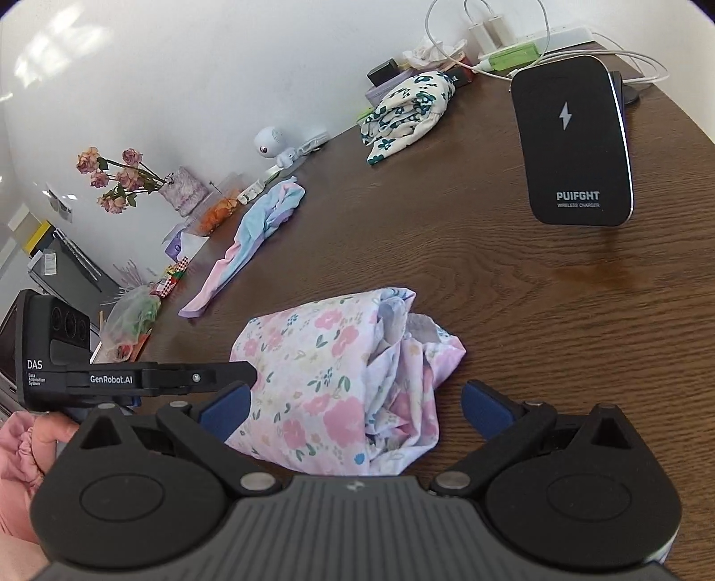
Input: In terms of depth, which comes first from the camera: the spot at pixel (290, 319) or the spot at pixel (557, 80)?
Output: the spot at pixel (557, 80)
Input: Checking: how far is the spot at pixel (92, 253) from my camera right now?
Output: About 236.9 centimeters from the camera.
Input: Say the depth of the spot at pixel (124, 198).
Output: That's 95.7 centimeters.
